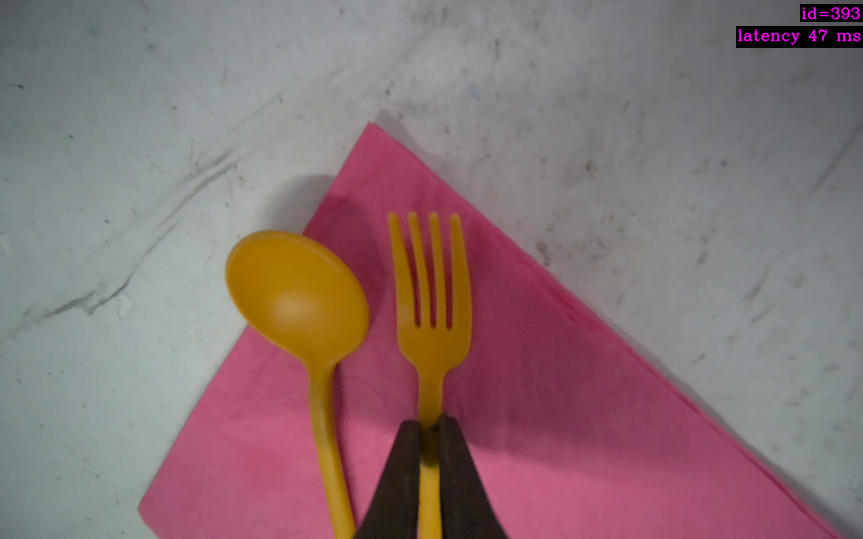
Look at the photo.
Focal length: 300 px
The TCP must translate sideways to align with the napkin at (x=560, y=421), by 0.04 m to the right.
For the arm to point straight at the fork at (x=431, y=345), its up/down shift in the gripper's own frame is 0.03 m up.
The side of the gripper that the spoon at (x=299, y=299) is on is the left.
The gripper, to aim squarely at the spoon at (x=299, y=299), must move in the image up.
